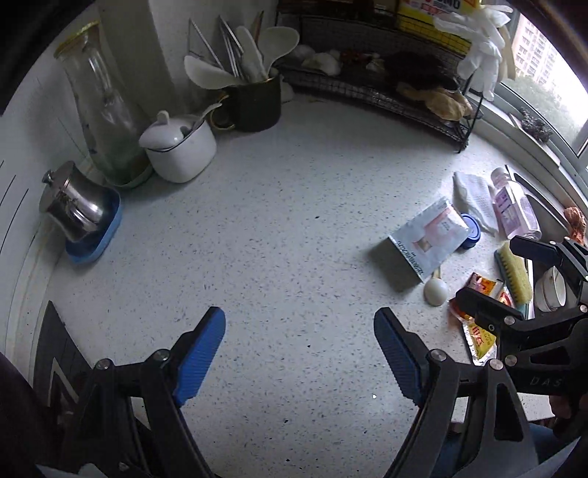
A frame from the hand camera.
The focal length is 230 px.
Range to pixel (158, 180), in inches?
10.7 in
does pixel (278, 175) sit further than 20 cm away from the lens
Yes
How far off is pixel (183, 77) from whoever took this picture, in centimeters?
22.3 cm
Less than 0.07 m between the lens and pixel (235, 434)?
No
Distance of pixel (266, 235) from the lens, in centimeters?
23.3 cm
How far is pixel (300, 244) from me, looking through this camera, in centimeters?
22.9 cm
